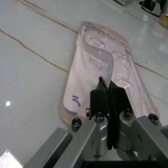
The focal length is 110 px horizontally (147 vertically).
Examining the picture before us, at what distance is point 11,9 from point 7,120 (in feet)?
0.537

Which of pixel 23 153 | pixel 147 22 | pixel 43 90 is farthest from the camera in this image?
pixel 147 22

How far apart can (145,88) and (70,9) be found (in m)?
0.210

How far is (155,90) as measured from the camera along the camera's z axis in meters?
0.172

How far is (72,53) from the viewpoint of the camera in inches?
6.70

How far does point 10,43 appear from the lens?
0.150 m

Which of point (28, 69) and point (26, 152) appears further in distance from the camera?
point (28, 69)

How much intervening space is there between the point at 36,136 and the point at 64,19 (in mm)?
187

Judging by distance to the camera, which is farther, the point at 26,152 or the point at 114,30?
the point at 114,30

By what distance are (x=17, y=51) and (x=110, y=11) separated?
29.4cm

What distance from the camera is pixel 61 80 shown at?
13.6cm

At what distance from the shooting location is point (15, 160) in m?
0.084

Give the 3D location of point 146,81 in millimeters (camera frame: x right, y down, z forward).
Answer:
(106, -3, 180)

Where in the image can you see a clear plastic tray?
[97, 70]

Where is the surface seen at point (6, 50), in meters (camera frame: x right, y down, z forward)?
(-0.093, -0.030, 0.143)

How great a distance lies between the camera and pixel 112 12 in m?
0.345

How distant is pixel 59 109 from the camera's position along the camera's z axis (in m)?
0.117

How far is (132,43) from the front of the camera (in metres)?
0.252
